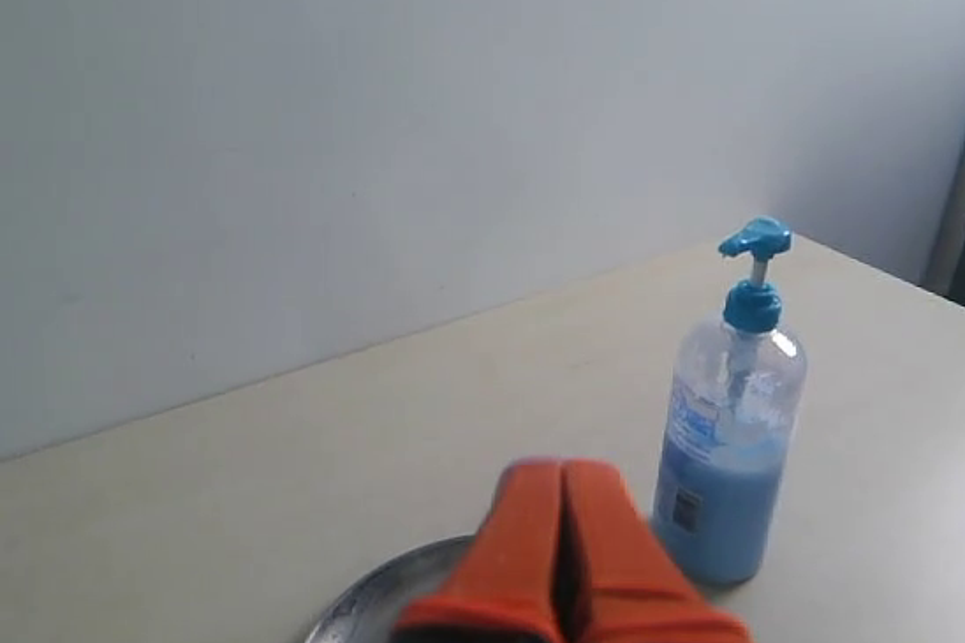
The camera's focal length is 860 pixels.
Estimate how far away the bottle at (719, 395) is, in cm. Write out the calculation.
Physical size ≈ 7.9 cm
Opposite edges: (673, 385), (794, 413)
Size in the image = √((794 − 673)² + (413 − 385)²) = 124 px
Depth = focal length × physical size ÷ size in the image = 860 × 7.9 ÷ 124 = 54.8 cm
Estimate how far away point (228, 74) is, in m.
0.658
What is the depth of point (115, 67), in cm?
60.7
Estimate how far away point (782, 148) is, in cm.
115.8
